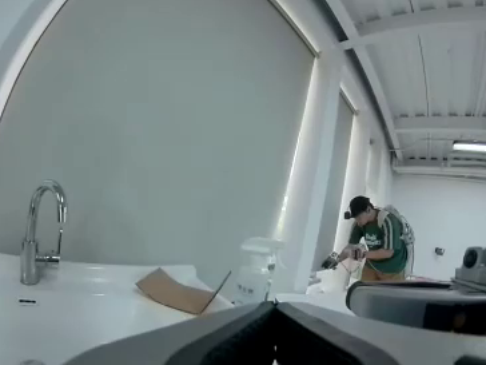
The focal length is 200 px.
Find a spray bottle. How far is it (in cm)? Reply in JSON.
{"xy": [254, 282], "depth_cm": 37.3}
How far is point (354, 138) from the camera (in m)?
2.395
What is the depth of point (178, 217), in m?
0.852
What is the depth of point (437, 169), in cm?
313.8
